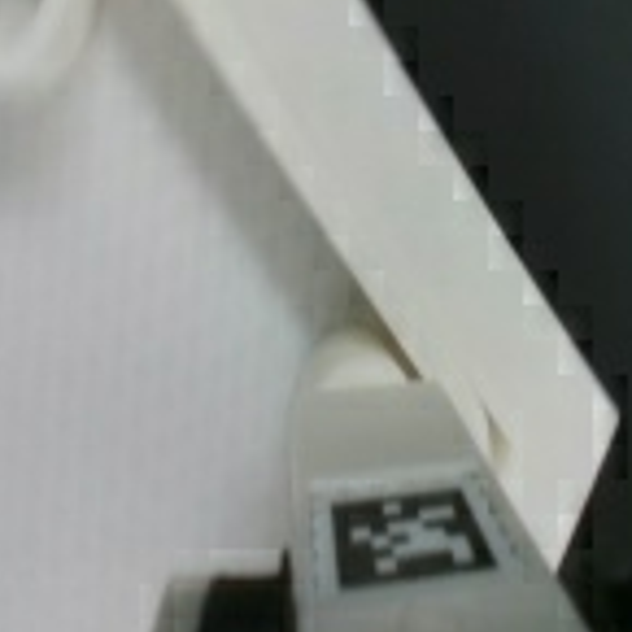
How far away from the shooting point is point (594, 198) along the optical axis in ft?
0.612

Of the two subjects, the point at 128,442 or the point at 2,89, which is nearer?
the point at 2,89

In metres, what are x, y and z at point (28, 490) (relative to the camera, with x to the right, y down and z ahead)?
(-0.069, 0.024, 0.177)

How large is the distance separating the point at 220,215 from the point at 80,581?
0.061 meters

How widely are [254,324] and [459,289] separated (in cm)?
5.3

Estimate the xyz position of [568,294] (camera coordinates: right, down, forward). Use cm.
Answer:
(7.1, -0.3, 18.8)

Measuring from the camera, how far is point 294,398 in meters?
0.178

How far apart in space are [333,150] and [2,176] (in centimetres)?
7.9

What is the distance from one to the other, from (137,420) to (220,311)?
0.082 ft

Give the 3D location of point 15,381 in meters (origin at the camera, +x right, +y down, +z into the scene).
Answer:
(-0.071, 0.009, 0.175)

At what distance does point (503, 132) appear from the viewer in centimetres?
18.3

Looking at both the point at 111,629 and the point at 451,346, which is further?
the point at 111,629

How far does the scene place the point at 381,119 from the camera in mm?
152

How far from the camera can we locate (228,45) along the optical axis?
0.147m

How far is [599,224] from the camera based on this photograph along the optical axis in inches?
7.37

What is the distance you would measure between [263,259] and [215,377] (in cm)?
2.1

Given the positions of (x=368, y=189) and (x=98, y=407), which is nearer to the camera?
(x=368, y=189)

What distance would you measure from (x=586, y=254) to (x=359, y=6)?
8.2 centimetres

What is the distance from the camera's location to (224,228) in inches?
6.90

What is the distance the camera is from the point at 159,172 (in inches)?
6.81

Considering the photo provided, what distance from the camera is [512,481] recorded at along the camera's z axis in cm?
16.3
